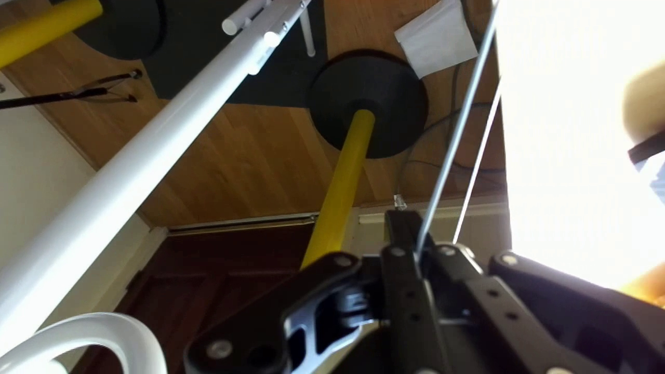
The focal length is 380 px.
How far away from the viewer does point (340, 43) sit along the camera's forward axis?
103.6 cm

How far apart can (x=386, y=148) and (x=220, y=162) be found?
694 mm

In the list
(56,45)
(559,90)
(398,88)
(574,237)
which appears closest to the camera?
(559,90)

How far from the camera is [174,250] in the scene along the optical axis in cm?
167.4

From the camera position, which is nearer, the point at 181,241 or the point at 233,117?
the point at 233,117

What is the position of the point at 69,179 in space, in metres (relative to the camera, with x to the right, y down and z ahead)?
(-1.074, -0.042, 1.545)

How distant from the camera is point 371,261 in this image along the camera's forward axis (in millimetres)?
133

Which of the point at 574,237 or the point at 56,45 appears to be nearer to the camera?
the point at 574,237

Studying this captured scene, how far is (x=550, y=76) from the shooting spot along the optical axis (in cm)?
23.5

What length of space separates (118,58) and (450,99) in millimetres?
1033

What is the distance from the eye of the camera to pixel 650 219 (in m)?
0.297

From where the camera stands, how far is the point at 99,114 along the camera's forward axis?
1.426 meters

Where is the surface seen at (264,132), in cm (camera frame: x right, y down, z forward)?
(-24.9, -20.4, 134.5)

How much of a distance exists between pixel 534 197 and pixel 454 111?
2.748 feet

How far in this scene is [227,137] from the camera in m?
1.402

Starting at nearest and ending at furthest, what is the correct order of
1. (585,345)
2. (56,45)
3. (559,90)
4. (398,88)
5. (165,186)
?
1. (585,345)
2. (559,90)
3. (398,88)
4. (56,45)
5. (165,186)

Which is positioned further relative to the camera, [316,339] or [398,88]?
[398,88]

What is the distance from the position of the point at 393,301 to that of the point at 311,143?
1249 millimetres

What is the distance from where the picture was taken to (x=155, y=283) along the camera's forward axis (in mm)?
1547

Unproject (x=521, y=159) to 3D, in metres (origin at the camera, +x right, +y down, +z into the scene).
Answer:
(0.138, -0.023, 0.282)

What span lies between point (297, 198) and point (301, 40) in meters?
0.665

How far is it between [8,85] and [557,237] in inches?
70.30

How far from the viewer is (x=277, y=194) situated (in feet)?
5.084
